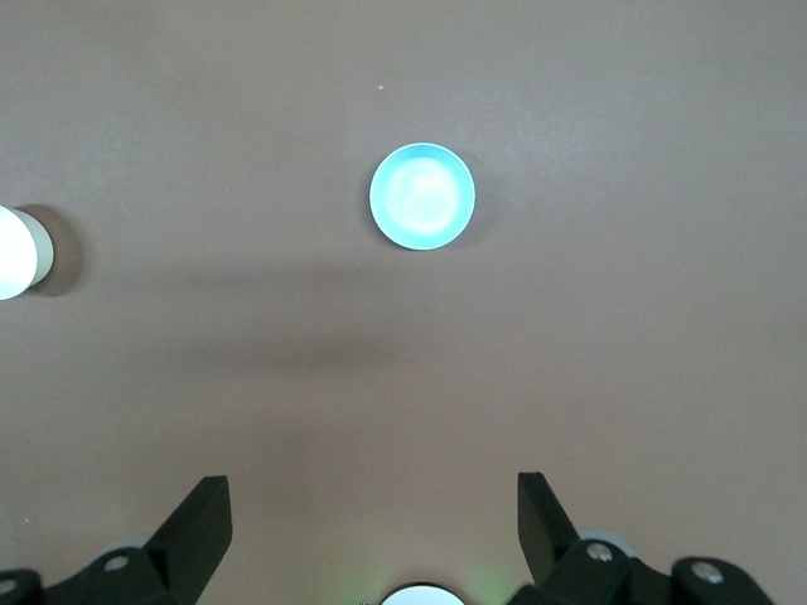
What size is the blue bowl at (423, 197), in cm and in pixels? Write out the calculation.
True size: about 12.3 cm
Opposite edges: (385, 234), (460, 159)
Size in pixels = sqrt((460 - 385)^2 + (234 - 159)^2) = 106 px
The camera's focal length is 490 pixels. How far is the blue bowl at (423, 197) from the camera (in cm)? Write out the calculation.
Depth = focal length * true size / size in pixels = 490 * 12.3 / 106 = 56.9 cm
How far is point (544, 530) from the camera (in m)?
0.118
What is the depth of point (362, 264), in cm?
61.9
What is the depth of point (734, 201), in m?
0.580
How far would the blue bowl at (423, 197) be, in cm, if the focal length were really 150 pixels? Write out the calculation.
Depth = focal length * true size / size in pixels = 150 * 12.3 / 106 = 17.4 cm
